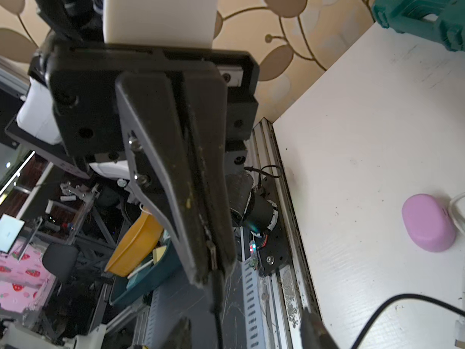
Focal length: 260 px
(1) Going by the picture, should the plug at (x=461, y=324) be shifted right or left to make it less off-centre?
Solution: left
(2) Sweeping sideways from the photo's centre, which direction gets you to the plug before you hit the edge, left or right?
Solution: right
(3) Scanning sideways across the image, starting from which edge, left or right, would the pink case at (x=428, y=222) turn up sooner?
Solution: right
